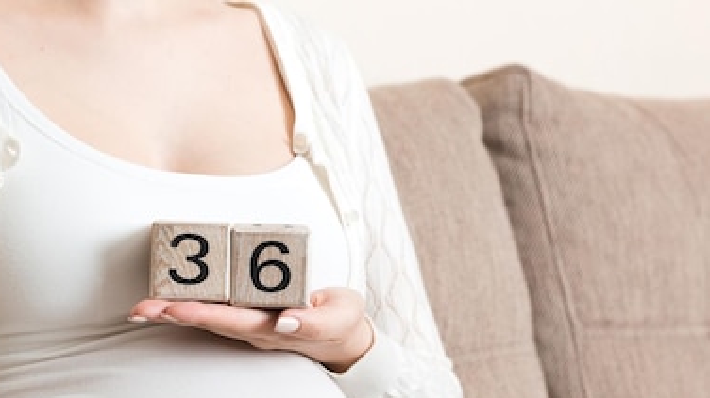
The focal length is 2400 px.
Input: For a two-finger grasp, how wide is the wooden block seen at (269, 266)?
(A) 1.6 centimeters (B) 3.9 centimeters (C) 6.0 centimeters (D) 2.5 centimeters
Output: (C)
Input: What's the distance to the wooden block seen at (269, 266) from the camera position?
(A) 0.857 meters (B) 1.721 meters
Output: (B)
